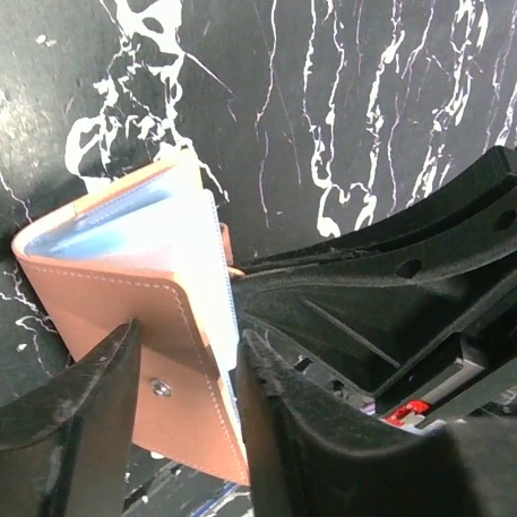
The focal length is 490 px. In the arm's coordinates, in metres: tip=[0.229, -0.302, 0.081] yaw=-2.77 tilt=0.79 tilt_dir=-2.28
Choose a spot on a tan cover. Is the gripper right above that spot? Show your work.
Tan cover: at (96, 293)
Spot straight below the gripper: (184, 334)
Error right in the image ≈ -0.012 m
Error up in the image ≈ 0.006 m
Image right, in the arm's axes = (cos(yaw), sin(yaw)) = (cos(-2.77), sin(-2.77)) = (-0.932, -0.363)
Image up, in the arm's axes = (-sin(yaw), cos(yaw)) = (0.363, -0.932)
Move = error right × image right + error up × image up = -0.012 × (-0.932, -0.363) + 0.006 × (0.363, -0.932) = (0.013, -0.001) m
Target = tip + move = (0.229, -0.302) + (0.013, -0.001) = (0.242, -0.303) m
Length of the move = √(0.013² + (-0.001)²) = 0.013 m
Lined up (within 0.02 m)? 0.013 < 0.02, so yes
